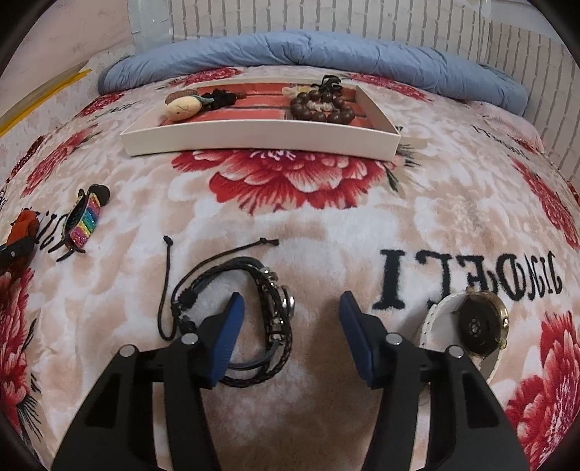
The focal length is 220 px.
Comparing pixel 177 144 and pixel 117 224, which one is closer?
pixel 117 224

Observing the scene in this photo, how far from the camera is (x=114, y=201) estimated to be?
0.581 feet

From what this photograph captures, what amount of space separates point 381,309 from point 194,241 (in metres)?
0.130

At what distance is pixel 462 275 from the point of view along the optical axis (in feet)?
0.440

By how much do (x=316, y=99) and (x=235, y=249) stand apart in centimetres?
27.5

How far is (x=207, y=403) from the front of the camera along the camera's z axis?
80mm

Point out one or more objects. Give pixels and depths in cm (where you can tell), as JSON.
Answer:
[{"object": "wooden bead bracelet", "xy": [321, 107]}, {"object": "white-strapped watch", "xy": [479, 322]}, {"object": "white tray", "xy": [254, 140], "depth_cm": 21.5}, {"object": "black leather bracelet", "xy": [268, 308]}, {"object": "plush charm", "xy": [183, 105], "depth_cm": 25.0}]

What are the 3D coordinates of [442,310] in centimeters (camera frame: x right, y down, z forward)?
(9.2, 4.4, 10.7)

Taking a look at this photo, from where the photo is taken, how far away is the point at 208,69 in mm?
624

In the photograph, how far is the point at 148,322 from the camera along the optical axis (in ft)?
0.350

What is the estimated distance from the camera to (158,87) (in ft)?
1.746

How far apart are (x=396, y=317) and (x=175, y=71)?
100.2 cm

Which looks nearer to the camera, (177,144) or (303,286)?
(303,286)

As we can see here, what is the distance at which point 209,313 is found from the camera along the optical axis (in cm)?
11.5

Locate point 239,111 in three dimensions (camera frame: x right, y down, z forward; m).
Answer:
(-0.078, -0.191, 0.295)

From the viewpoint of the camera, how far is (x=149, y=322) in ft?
0.349

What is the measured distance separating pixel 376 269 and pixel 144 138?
278 mm

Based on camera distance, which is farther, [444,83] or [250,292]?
[444,83]
